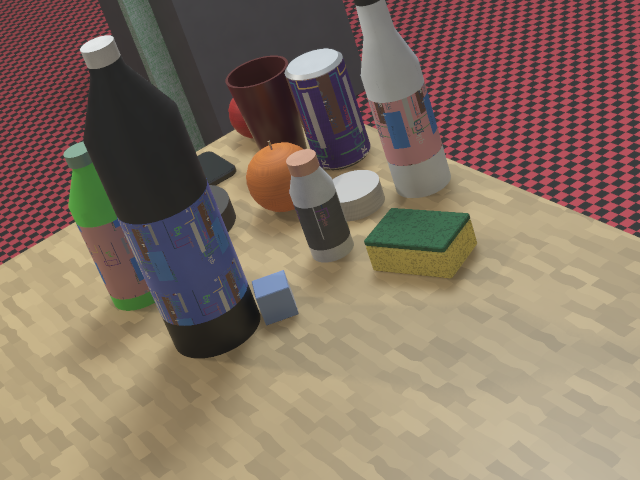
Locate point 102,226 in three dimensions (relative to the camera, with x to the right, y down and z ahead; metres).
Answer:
(-0.214, -0.013, 1.276)

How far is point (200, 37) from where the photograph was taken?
2852 mm

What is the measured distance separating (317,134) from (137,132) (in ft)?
1.181

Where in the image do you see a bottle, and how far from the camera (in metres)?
[318, 208], 1.264 metres

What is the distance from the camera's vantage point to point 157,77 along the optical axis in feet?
9.764

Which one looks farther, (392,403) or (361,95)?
(361,95)

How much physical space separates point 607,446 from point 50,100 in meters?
2.949

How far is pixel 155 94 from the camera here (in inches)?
44.03

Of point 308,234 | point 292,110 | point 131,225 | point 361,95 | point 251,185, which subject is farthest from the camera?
point 361,95

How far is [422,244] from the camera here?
1.205m

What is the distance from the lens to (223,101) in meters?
2.933

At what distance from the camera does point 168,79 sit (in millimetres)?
2993

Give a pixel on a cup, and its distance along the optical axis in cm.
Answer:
(266, 101), 144.8 cm

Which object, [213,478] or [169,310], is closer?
[213,478]

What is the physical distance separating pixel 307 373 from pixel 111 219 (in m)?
0.267

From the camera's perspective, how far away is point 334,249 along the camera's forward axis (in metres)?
1.289

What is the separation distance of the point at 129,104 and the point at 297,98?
13.47 inches

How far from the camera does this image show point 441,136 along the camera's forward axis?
2843 millimetres

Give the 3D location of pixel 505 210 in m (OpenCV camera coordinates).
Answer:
(0.183, -0.029, 1.281)
